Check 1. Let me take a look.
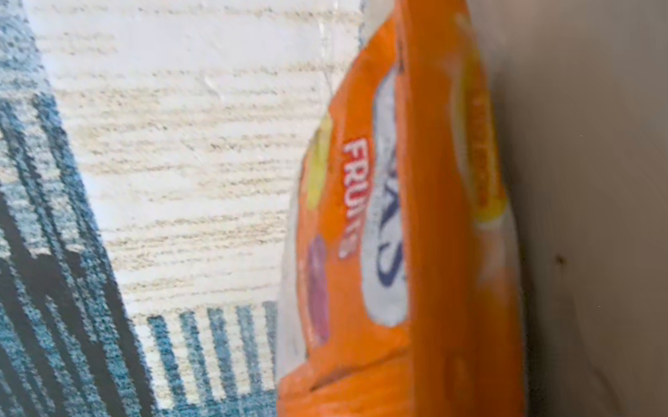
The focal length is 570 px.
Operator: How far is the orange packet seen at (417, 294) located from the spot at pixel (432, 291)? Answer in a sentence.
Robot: Measured point to point, the orange packet seen at (417, 294) and the spot at pixel (432, 291) are 0.002 m apart.
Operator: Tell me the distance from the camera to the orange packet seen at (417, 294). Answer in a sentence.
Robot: The depth of the orange packet seen at (417, 294) is 0.071 m.
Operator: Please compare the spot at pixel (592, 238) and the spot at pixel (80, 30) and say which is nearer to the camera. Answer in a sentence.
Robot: Comparing the spot at pixel (592, 238) with the spot at pixel (80, 30), the nearer to the camera is the spot at pixel (592, 238).
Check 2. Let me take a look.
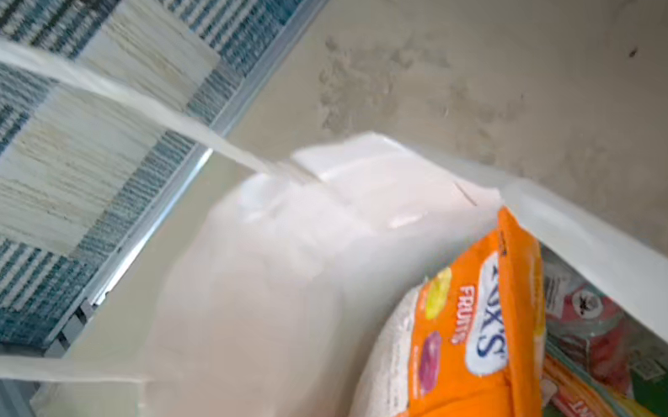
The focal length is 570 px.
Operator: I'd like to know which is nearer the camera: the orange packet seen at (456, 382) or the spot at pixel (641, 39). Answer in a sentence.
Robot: Depth-wise, of the orange packet seen at (456, 382) and the spot at pixel (641, 39), the nearer is the orange packet seen at (456, 382).
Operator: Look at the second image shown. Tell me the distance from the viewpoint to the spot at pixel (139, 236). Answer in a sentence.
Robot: Along the camera's viewing axis, the spot at pixel (139, 236) is 0.653 m out.
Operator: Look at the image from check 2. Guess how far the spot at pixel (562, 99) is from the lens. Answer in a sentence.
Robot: Looking through the camera, the spot at pixel (562, 99) is about 0.412 m away.
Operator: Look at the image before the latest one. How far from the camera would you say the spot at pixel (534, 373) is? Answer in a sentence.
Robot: From where the picture was taken, the spot at pixel (534, 373) is about 0.091 m away.
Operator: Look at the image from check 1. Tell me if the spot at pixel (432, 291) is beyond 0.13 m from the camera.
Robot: no
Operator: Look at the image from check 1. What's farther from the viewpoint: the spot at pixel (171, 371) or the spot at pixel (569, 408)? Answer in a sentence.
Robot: Of the spot at pixel (171, 371) and the spot at pixel (569, 408), the camera is farther from the spot at pixel (171, 371).
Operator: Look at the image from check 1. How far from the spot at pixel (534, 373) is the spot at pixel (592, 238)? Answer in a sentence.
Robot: The actual distance between the spot at pixel (592, 238) and the spot at pixel (534, 373) is close to 0.030 m.
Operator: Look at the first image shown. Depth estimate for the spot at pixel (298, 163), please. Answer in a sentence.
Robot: Seen from the camera, the spot at pixel (298, 163) lies at a depth of 0.257 m.
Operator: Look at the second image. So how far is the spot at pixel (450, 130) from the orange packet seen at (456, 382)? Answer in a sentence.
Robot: The spot at pixel (450, 130) and the orange packet seen at (456, 382) sit about 0.321 m from each other.
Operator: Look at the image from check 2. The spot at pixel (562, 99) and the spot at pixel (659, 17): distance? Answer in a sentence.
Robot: Measured in 3D, the distance from the spot at pixel (562, 99) to the spot at pixel (659, 17) is 0.089 m.
